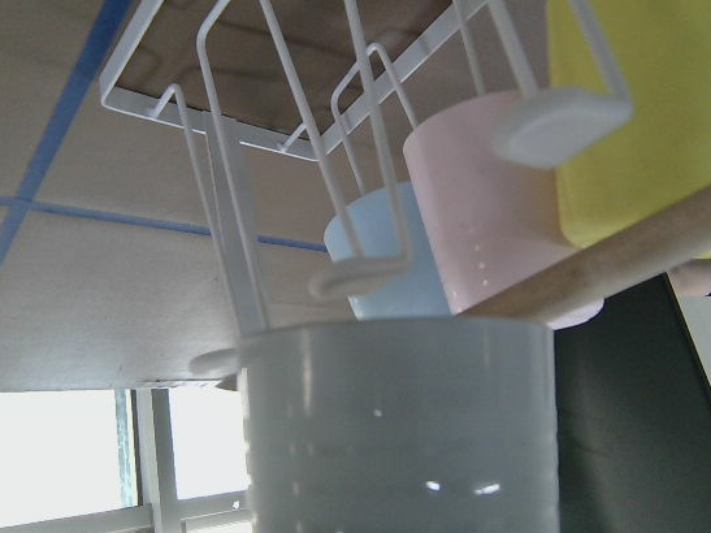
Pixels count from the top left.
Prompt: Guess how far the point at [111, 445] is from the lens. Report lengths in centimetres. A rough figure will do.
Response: 212 centimetres

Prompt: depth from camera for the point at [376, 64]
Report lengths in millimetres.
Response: 315 millimetres

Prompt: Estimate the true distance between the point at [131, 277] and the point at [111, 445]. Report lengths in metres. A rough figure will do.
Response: 1.88 metres

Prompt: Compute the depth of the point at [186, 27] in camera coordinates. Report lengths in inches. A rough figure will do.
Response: 11 inches

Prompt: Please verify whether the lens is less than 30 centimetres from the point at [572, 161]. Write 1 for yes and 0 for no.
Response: 1

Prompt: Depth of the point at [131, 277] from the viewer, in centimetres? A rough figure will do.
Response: 48 centimetres

